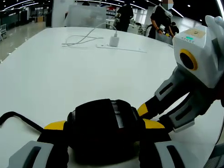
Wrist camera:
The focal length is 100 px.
Using depth, how far is the tape measure near 100,112 from the surface at 46,14, in inches? 218.3
I want to know how far the surface at 143,36 is from the surface at 181,54. In inches, please. 47.4
How big is the depth gap between the surface at 143,36 and the surface at 57,111, in inches? 37.1
How far from the camera would you say the tape measure near 100,112 is, in inches? 3.5
How far are the surface at 30,31 and the surface at 42,26 from each other, in inches? 30.1
Not the pixel distance, the real one: how far is the surface at 177,127 from the surface at 57,111, in inches? 7.6
Find the distance between the surface at 177,127 and the camera. In inches, please. 3.7
